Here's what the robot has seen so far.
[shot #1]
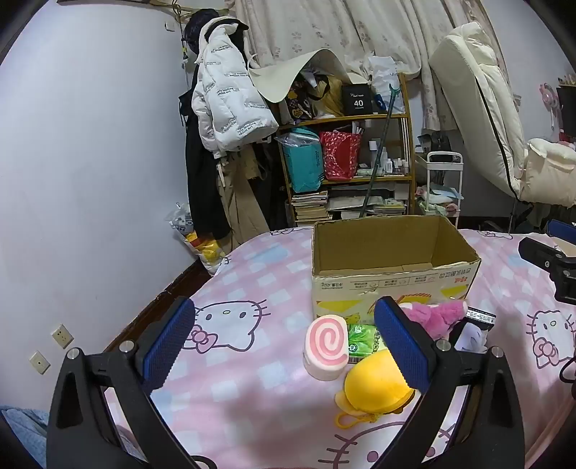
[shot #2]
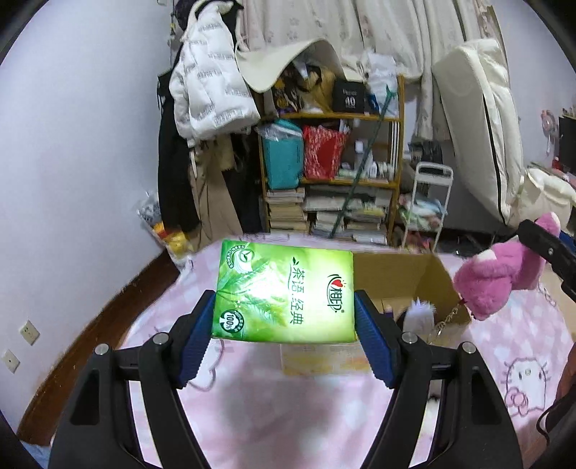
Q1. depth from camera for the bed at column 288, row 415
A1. approx. 21.5 centimeters

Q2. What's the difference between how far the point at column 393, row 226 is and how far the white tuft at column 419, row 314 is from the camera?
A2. approx. 84.7 centimeters

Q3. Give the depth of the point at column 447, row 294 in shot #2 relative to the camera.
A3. approx. 25.4 centimeters

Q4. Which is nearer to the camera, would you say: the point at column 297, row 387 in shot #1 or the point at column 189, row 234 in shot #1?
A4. the point at column 297, row 387 in shot #1

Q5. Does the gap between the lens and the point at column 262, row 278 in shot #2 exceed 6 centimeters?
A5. yes

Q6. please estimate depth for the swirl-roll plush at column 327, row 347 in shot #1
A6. approx. 23.6 centimeters

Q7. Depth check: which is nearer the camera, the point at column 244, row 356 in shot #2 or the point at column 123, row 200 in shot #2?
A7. the point at column 244, row 356 in shot #2

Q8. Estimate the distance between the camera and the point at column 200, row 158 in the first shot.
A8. approx. 99.8 centimeters

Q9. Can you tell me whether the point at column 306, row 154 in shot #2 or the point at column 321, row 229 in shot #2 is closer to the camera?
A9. the point at column 306, row 154 in shot #2

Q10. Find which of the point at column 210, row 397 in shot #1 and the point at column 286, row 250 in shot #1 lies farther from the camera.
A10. the point at column 286, row 250 in shot #1

